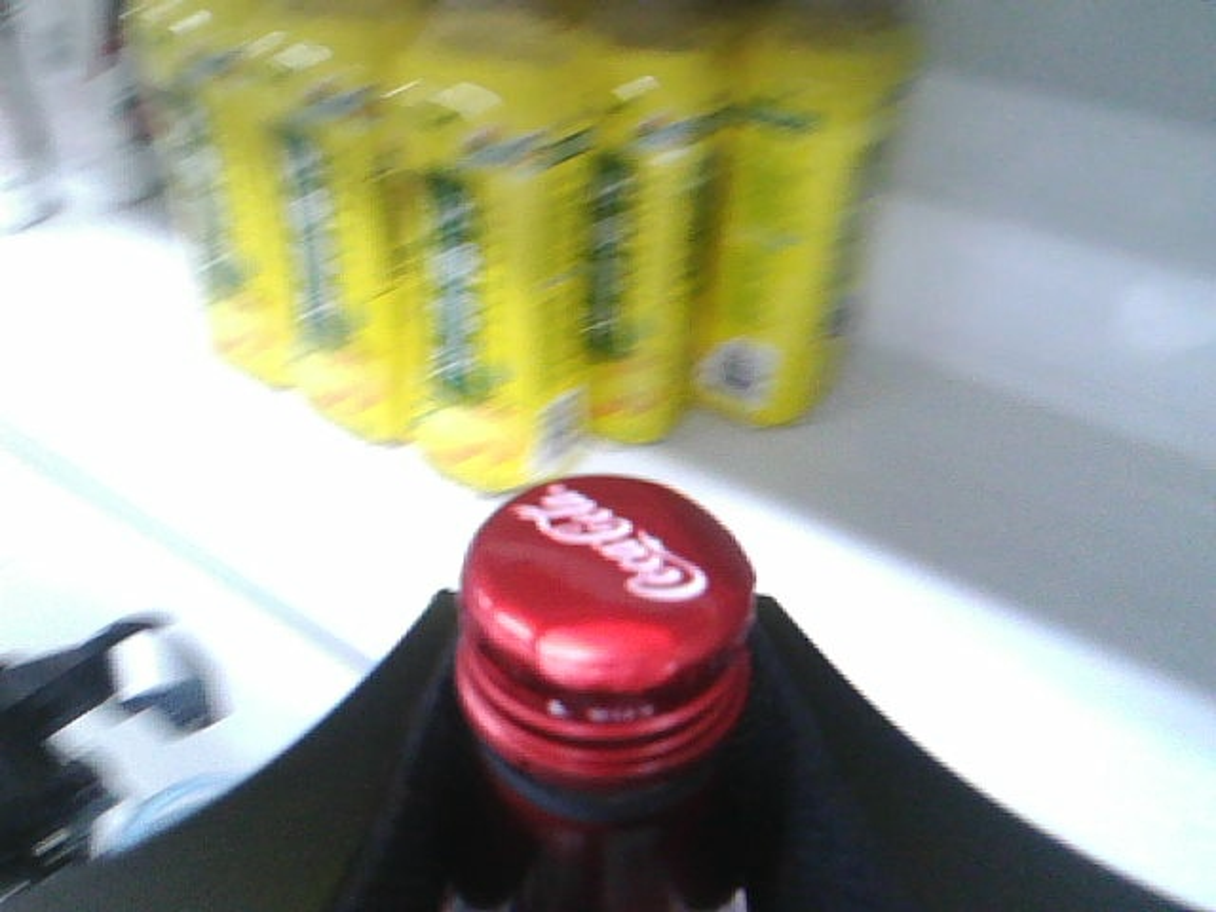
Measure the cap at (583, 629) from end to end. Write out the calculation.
Physical size ≈ 2.5 cm
Edges: (462, 623), (743, 639)
Apparent size = √((743 - 462)² + (639 - 623)²) = 281 px
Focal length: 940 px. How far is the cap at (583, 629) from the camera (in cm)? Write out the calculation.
Distance = focal length × physical size / apparent size = 940 × 2.5 / 281 = 8.4 cm
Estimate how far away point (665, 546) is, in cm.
9.1
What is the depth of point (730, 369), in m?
0.44
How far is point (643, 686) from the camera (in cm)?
7.6
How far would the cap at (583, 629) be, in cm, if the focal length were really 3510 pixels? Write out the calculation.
Distance = focal length × physical size / apparent size = 3510 × 2.5 / 281 = 31.2 cm
